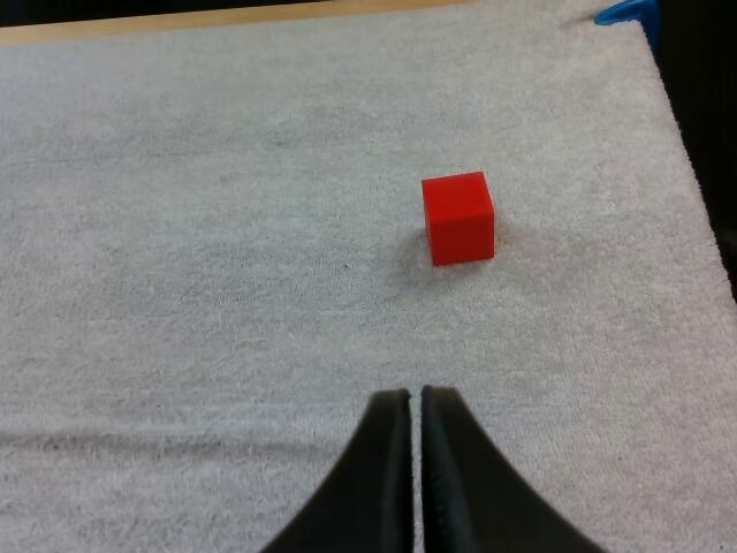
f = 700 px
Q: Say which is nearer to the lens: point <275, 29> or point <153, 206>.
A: Point <153, 206>, by the look of it.
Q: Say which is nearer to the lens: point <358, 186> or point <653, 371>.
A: Point <653, 371>, by the look of it.
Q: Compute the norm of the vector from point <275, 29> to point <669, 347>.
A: I'd say 44.9 centimetres.
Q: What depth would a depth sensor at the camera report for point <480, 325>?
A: Somewhere near 39.5 centimetres.
